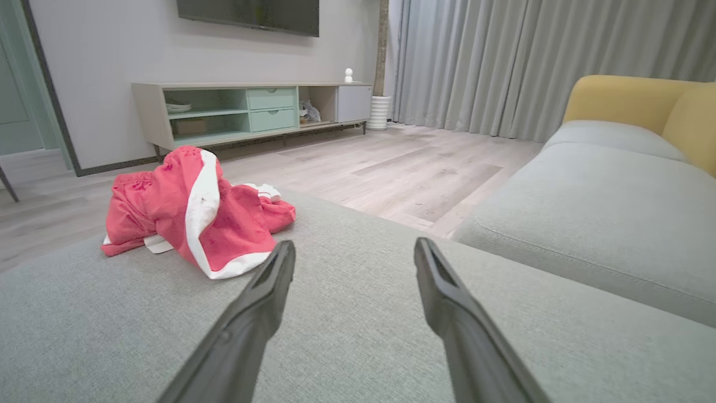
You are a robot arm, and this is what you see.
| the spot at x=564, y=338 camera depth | 24.5 centimetres |
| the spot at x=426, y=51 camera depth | 367.6 centimetres |
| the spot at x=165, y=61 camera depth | 193.0 centimetres |
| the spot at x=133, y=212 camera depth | 36.3 centimetres |
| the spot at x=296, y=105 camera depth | 238.2 centimetres |
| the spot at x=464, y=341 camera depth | 6.9 centimetres |
